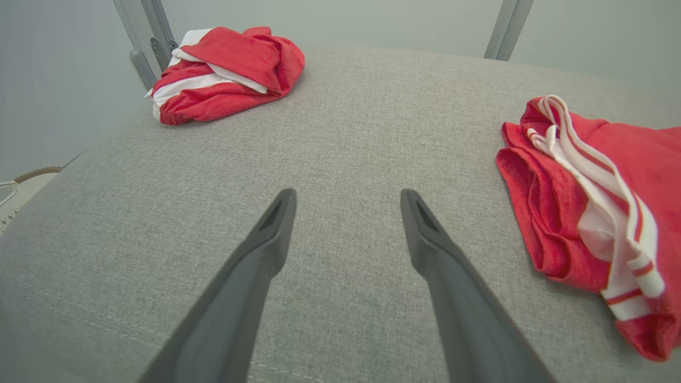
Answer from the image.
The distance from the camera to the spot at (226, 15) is 757 mm.
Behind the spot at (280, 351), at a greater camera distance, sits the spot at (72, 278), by 22 mm.
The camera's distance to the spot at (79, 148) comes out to 637 mm.
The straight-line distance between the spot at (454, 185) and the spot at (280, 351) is 164 mm.
